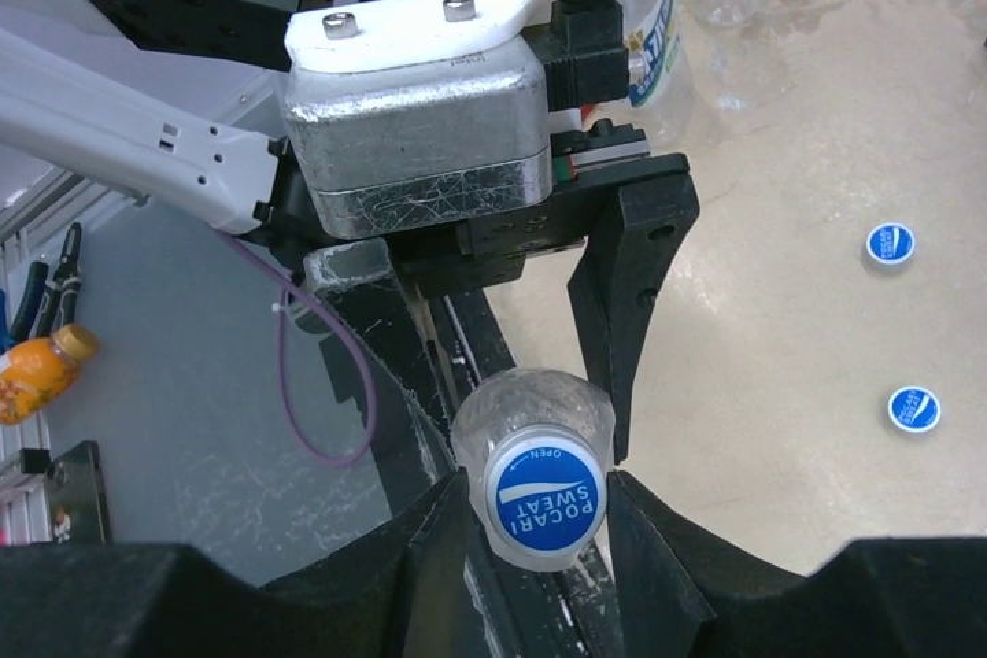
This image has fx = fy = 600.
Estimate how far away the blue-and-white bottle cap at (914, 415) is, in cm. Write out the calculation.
Physical size ≈ 2.8 cm
Endpoints: (914, 387), (914, 432)
Size in the image = 432 - 387 = 45 px
Distance from the camera = focal length × physical size / size in the image = 600 × 2.8 / 45 = 37.3 cm
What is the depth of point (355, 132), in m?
0.092
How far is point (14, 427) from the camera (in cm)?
69.9
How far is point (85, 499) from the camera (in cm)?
61.8
